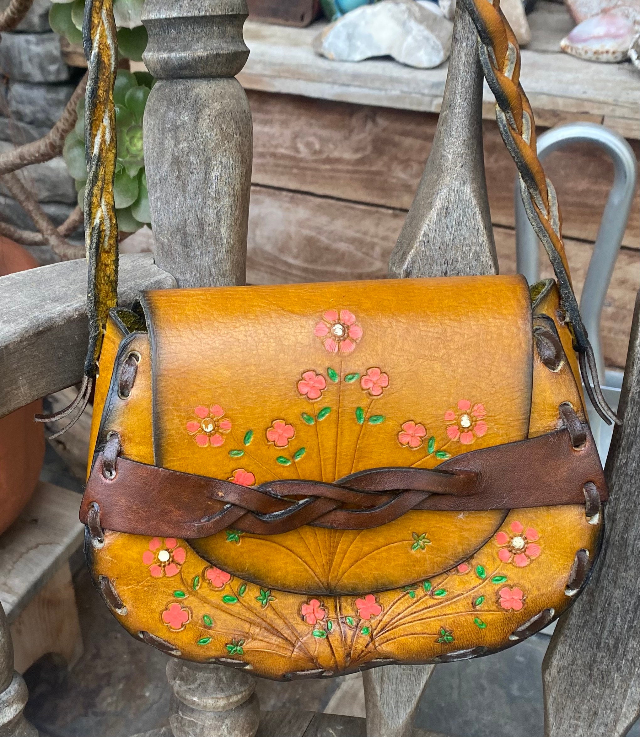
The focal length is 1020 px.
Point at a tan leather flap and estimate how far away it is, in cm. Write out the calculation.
Pixel: (338, 377)
Opposite edges: (155, 391), (529, 359)
Span in the image = sqrt((529 - 155)**2 + (391 - 359)**2) = 375 px
True span ~ 16.0 cm
Depth = focal length * true span / span in the image = 1020 * 16.0 / 375 = 43.5 cm
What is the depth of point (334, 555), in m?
0.445
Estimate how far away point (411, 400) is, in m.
0.434
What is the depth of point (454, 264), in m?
0.484
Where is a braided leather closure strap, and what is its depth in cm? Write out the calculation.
Pixel: (349, 495)
Opposite edges: (80, 510), (600, 473)
Span in the image = sqrt((600 - 80)**2 + (510 - 473)**2) = 521 px
True span ~ 22.0 cm
Depth = focal length * true span / span in the image = 1020 * 22.0 / 521 = 43.1 cm
